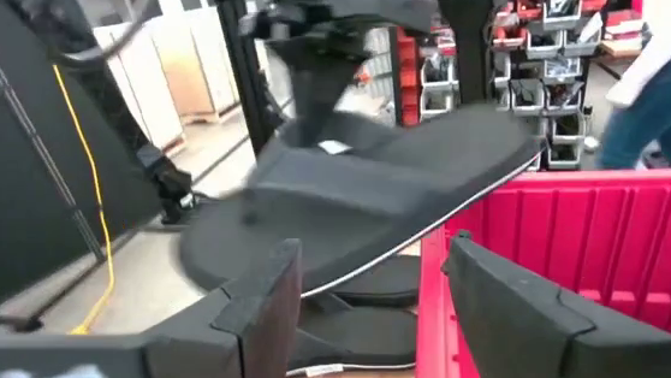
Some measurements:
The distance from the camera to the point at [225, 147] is 139.0 inches.
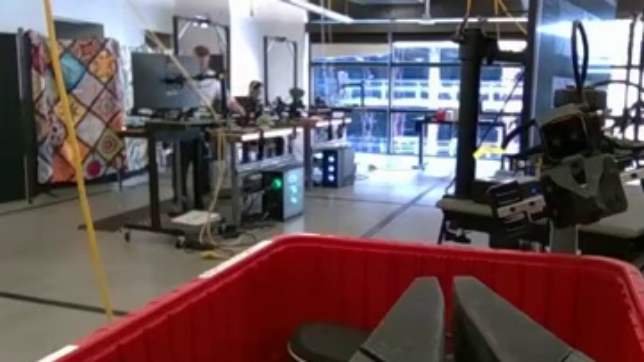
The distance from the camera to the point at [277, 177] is 218.0 inches.
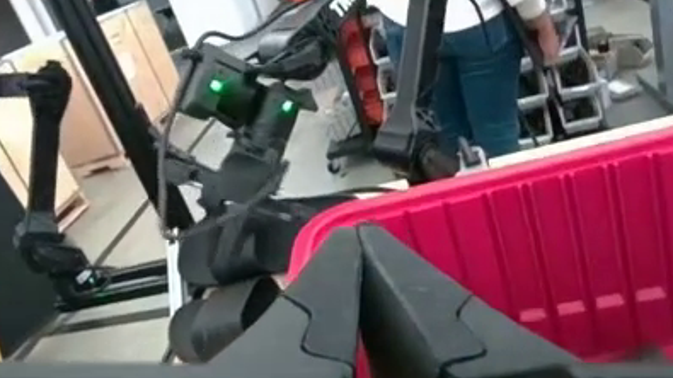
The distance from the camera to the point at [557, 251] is 18.7 inches.
